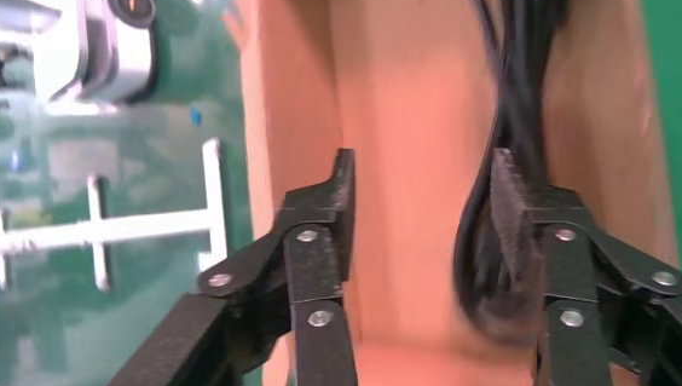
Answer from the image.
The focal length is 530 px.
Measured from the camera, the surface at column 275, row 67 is 29 centimeters away.
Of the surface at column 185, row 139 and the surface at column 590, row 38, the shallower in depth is the surface at column 590, row 38.
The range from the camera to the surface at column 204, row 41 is 187 centimeters.
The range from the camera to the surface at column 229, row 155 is 180 centimeters.
